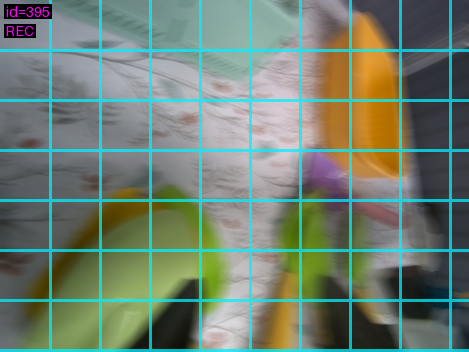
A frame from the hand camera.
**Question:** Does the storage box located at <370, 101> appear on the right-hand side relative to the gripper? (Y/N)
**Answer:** Y

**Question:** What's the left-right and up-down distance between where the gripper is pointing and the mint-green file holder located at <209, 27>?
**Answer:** Roughly 3.8 cm left and 11.5 cm up.

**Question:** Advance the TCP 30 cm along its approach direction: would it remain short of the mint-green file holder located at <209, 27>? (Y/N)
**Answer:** N

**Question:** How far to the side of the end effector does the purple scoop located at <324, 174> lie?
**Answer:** 9.7 cm right, more or less.

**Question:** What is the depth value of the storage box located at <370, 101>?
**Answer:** It's 40.9 cm away.

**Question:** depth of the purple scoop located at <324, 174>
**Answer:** Estimated at 28.8 cm.

